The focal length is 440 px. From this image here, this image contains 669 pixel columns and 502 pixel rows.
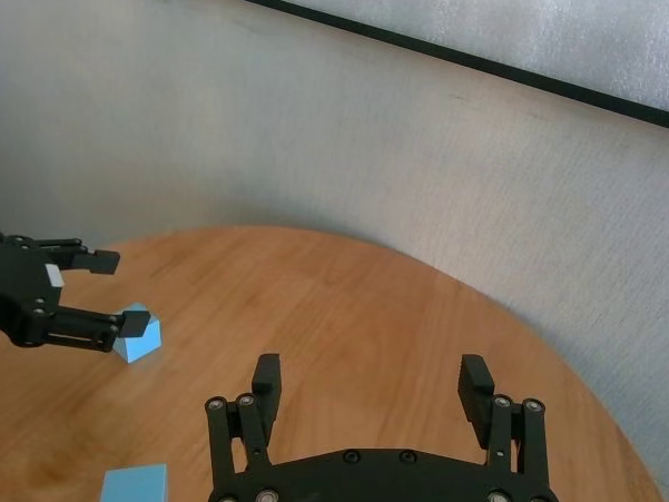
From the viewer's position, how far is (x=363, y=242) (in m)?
0.578

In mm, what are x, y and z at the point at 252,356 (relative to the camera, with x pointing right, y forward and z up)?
(-73, 389, -93)

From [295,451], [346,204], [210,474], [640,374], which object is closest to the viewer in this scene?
[210,474]

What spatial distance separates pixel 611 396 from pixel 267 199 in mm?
525

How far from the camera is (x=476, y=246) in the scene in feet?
1.674

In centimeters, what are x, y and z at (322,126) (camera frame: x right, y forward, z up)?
(-1.6, 57.8, 16.4)

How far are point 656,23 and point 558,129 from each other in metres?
0.108

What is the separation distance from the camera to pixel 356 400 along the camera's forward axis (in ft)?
1.209

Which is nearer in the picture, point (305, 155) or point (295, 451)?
point (295, 451)

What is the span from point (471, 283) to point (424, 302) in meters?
0.077

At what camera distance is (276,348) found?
0.401 meters

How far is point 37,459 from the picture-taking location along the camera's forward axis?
0.288m

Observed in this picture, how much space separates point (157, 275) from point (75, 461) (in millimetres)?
201

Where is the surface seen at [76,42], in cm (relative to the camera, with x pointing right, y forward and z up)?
(-48.5, 82.5, 39.1)

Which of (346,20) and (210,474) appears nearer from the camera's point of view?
(210,474)

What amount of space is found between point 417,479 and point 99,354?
0.341 m

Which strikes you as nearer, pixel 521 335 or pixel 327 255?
pixel 521 335

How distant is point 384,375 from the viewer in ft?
1.298

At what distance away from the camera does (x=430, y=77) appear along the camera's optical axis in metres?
0.468

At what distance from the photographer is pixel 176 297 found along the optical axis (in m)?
0.435

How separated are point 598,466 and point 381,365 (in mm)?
193

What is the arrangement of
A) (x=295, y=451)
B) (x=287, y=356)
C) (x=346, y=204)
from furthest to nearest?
(x=346, y=204) → (x=287, y=356) → (x=295, y=451)

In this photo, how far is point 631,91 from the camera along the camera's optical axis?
35.2 centimetres
